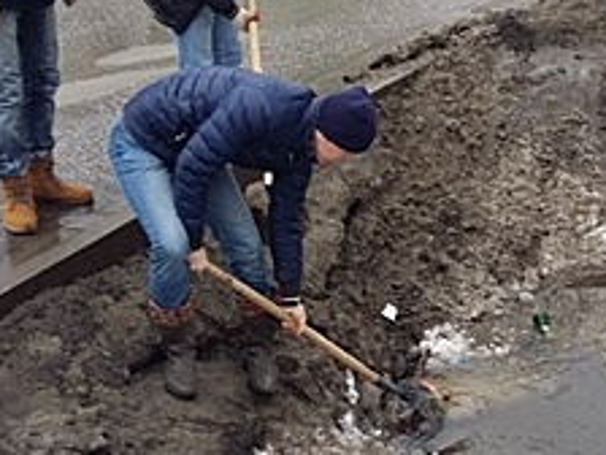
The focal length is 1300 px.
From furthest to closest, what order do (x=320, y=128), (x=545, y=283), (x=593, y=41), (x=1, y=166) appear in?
(x=593, y=41), (x=545, y=283), (x=1, y=166), (x=320, y=128)

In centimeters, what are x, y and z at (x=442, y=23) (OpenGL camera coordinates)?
(94, 138, -877)

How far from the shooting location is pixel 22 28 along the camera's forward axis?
545 cm

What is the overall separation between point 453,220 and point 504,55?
5.22 ft

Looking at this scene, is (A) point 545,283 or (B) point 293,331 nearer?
(B) point 293,331

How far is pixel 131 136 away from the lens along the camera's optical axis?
15.6 ft

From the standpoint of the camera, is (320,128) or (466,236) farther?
(466,236)

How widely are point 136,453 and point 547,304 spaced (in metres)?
2.58

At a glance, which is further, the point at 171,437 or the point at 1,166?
the point at 1,166

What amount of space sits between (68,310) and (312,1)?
499cm

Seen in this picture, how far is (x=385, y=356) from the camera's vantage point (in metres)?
5.75

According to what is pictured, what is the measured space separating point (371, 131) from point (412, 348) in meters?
1.92

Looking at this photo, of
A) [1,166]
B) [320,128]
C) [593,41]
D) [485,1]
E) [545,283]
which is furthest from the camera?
[485,1]

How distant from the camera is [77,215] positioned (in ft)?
18.8

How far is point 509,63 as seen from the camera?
7761 millimetres

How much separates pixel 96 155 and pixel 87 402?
6.99 feet

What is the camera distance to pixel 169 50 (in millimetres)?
8382

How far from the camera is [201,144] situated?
4.42 meters

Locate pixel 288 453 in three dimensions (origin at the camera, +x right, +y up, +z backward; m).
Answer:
(-0.05, -0.81, -4.75)

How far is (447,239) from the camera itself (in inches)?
259

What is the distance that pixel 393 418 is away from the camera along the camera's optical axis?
527 centimetres

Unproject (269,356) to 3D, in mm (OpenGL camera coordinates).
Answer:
(-127, -505, -5193)

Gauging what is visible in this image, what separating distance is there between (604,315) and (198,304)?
2.07 meters
